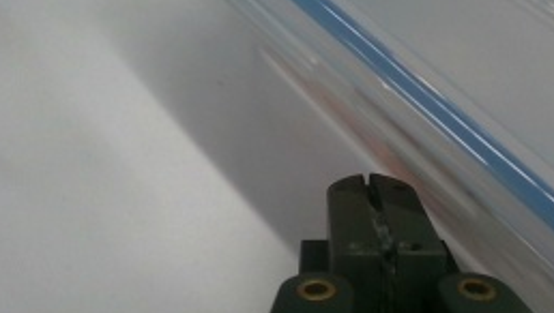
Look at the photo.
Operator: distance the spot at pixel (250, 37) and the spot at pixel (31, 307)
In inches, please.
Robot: 4.2 in
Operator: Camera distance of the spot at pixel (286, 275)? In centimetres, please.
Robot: 12.5 cm
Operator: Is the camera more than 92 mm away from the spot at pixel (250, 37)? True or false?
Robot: true
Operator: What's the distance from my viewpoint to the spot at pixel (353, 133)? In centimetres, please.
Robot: 14.7 cm
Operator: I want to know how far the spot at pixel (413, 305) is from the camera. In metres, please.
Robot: 0.074 m
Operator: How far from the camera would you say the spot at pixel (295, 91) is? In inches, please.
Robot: 6.2 in
